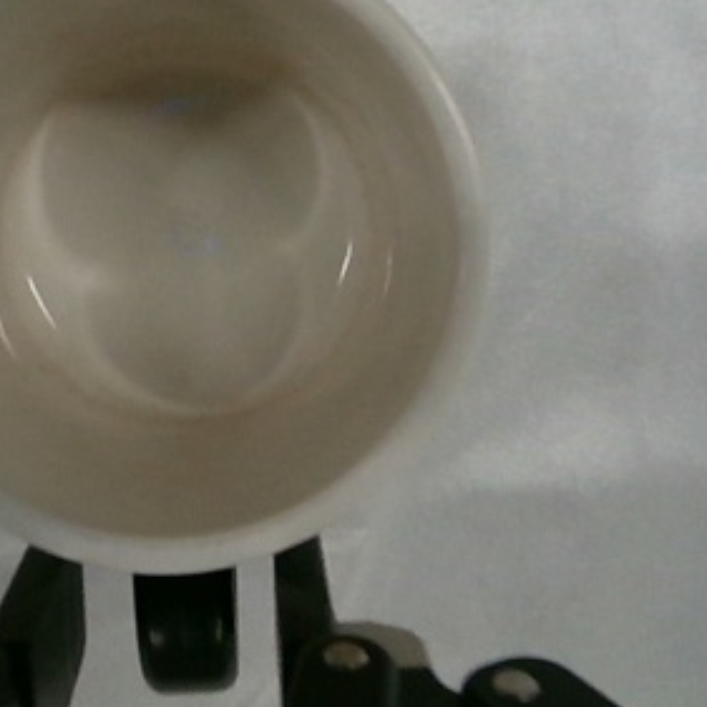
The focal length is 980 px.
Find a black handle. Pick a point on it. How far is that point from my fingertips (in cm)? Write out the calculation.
Where the fingertips would meet: pixel (175, 574), depth ≈ 16.4 cm
Black handle: pixel (182, 617), depth ≈ 15.6 cm
Ahead = object depth - fingertip depth = 15.6 - 16.4 = -0.8 cm
Right of the fingertips ≈ 0.2 cm
Down from the fingertips ≈ 0.4 cm
Straight-line distance = √(ahead² + right² + down²) = √((-0.8)² + 0.2² + 0.4²) = 0.9 cm
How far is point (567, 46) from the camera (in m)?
0.224
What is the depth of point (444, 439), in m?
0.224
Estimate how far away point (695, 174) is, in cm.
22.4
